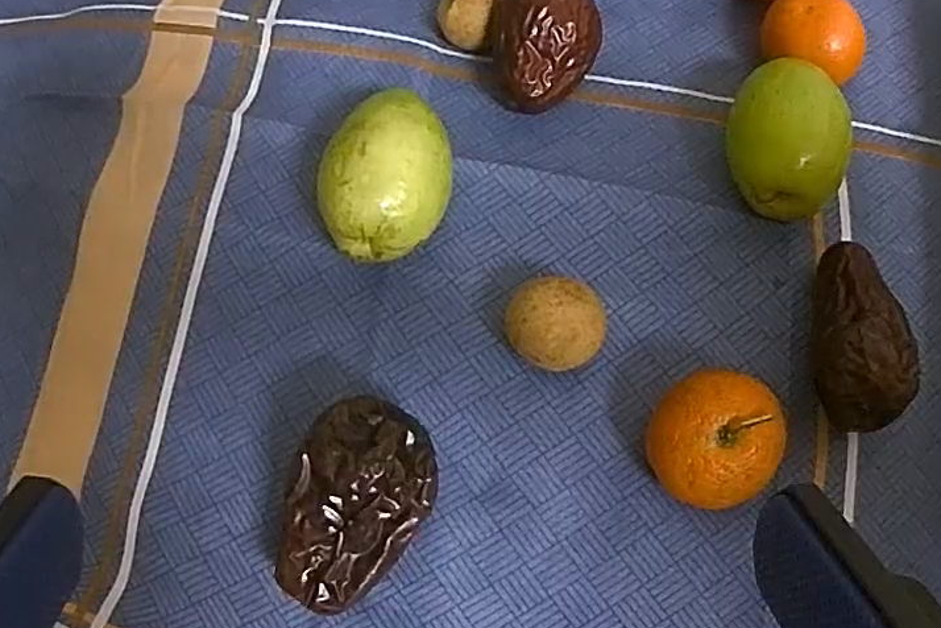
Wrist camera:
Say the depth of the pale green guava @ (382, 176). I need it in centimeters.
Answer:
21.7 cm
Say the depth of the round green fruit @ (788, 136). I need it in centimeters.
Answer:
20.7 cm
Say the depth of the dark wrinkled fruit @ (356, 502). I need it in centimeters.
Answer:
18.9 cm
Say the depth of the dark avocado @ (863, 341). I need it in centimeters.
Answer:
18.4 cm
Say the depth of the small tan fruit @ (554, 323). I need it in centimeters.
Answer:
20.7 cm
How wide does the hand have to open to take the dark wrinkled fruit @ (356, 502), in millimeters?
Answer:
34 mm
